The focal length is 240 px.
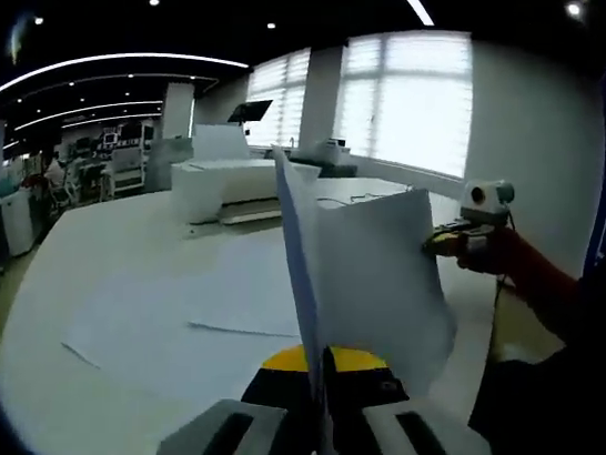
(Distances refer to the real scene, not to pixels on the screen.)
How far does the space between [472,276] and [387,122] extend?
8.245ft

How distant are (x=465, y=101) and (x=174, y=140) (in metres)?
2.619

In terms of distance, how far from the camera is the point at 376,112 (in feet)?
8.206

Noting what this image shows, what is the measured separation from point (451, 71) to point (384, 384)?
113.10 inches

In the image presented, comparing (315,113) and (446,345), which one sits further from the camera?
(315,113)

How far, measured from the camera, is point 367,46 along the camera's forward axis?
2.330 meters

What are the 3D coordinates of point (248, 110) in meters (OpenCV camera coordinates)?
(-0.718, -1.489, 2.660)

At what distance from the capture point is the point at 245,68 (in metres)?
4.101

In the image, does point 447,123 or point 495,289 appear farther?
point 447,123

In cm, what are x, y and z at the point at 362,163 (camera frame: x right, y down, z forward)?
(71.8, -78.8, 273.0)

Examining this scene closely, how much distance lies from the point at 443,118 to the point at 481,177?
73.5cm

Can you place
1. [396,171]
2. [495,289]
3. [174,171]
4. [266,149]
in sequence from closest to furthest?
1. [495,289]
2. [174,171]
3. [396,171]
4. [266,149]

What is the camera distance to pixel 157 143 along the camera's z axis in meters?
1.156

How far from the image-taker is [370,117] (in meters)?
2.574

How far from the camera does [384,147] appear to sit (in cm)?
252.3

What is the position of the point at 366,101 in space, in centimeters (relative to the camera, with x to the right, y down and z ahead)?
(77.2, -159.4, 255.6)

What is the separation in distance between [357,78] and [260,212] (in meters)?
2.824

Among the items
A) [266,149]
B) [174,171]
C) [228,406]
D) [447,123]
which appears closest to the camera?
[228,406]

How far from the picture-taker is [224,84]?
480.4cm

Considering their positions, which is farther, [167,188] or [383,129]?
[383,129]

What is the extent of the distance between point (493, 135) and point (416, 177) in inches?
39.22

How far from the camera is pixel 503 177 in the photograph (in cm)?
159.7

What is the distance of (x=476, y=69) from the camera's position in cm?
149.8
